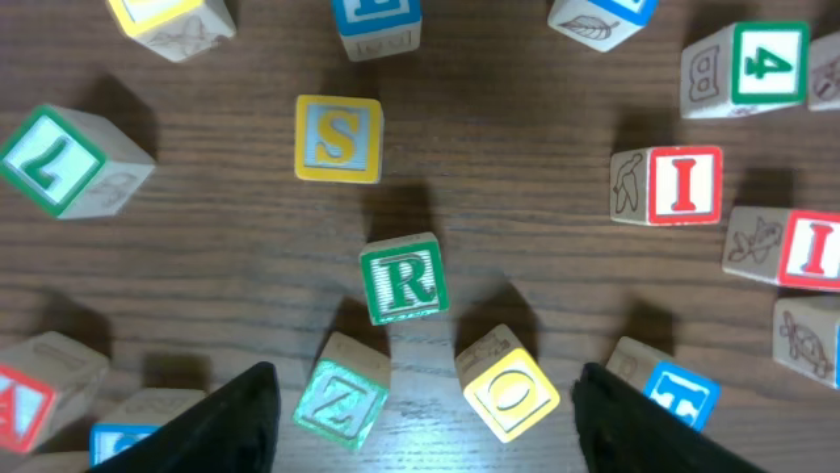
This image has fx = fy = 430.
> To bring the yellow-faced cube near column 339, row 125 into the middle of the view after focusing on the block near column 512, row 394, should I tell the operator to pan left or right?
left
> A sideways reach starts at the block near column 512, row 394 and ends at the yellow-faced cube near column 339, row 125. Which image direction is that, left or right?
left
